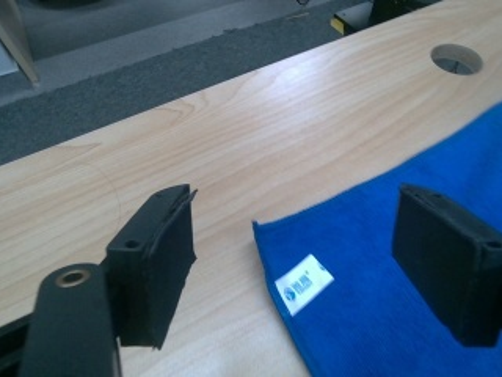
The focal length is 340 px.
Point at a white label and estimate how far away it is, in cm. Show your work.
Pixel: (305, 281)
Opposite edges: (291, 270), (313, 297)
Span in the image = √((313 − 291)² + (297 − 270)²) = 35 px
Real span ≈ 2.0 cm
Distance = focal length × real span / span in the image = 340 × 2.0 / 35 = 19.4 cm
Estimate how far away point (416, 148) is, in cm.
26.7
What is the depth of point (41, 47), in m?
1.308
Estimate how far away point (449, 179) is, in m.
0.247
